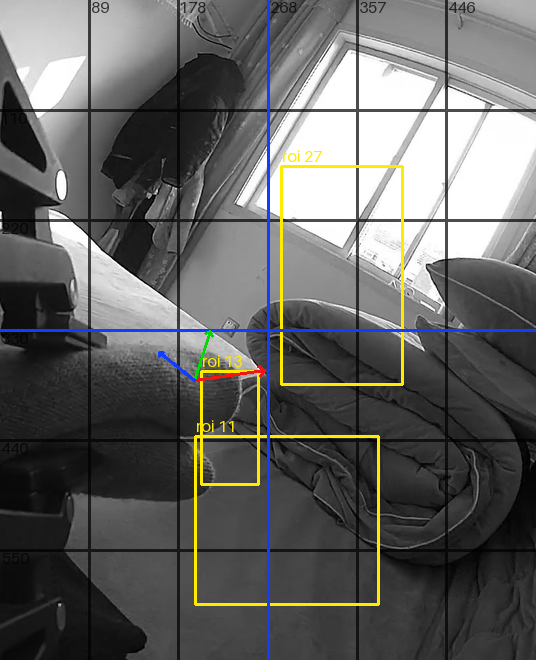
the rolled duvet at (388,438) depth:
69.9 cm
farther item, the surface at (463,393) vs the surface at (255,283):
The surface at (255,283)
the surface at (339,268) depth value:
246.7 cm
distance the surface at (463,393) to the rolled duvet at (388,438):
12.9 cm
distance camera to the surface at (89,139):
246.8 cm
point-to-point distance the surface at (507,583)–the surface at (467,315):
38.3 cm
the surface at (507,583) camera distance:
47.7 cm
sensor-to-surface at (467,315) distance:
69.6 cm
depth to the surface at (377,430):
70.9 cm
